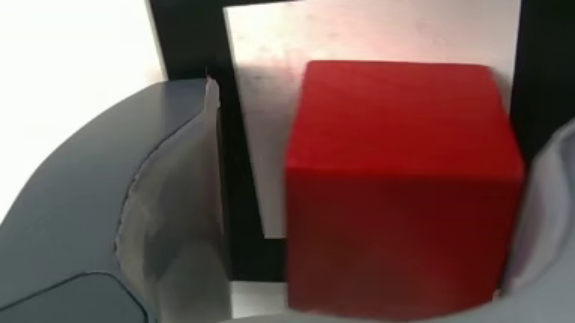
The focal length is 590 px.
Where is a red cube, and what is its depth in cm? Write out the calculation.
Pixel: (404, 164)
Edges: (285, 191), (520, 191)
Apparent size = 520 - 285 = 235 px
Physical size: about 3.8 cm
Distance from the camera = focal length * physical size / apparent size = 590 * 3.8 / 235 = 9.5 cm
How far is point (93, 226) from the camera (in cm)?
8.3
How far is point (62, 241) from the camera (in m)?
0.081
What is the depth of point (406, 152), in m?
0.102
